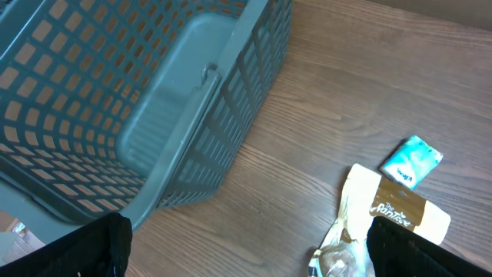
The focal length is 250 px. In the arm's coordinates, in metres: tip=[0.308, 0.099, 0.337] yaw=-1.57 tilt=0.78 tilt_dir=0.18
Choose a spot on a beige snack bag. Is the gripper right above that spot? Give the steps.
Beige snack bag: at (374, 197)
Spot straight below the gripper: (279, 221)
Error right in the image: about 0.140 m
Error up in the image: about 0.034 m
Image right, in the arm's axes = (cos(yaw), sin(yaw)) = (cos(-1.57), sin(-1.57)) = (0.001, -1.000)
Image up, in the arm's axes = (-sin(yaw), cos(yaw)) = (1.000, 0.001)
Move = error right * image right + error up * image up = 0.140 * (0.001, -1.000) + 0.034 * (1.000, 0.001) = (0.034, -0.140) m
Goal = tip + move = (0.308, 0.099) + (0.034, -0.140) = (0.342, -0.041) m
Distance to move = sqrt(0.034^2 + (-0.140)^2) = 0.144 m
Lined up (within 0.02 m)? 0.144 >= 0.02, so no
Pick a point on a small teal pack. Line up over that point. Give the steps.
Small teal pack: at (416, 158)
Spot straight below the gripper: (279, 221)
Error right in the image: about 0.211 m
Error up in the image: about 0.093 m
Image right, in the arm's axes = (cos(yaw), sin(yaw)) = (cos(-1.57), sin(-1.57)) = (0.001, -1.000)
Image up, in the arm's axes = (-sin(yaw), cos(yaw)) = (1.000, 0.001)
Move = error right * image right + error up * image up = 0.211 * (0.001, -1.000) + 0.093 * (1.000, 0.001) = (0.093, -0.211) m
Goal = tip + move = (0.308, 0.099) + (0.093, -0.211) = (0.401, -0.112) m
Distance to move = sqrt(0.093^2 + (-0.211)^2) = 0.231 m
Lined up before the move (within 0.02 m)? 0.231 >= 0.02, so no
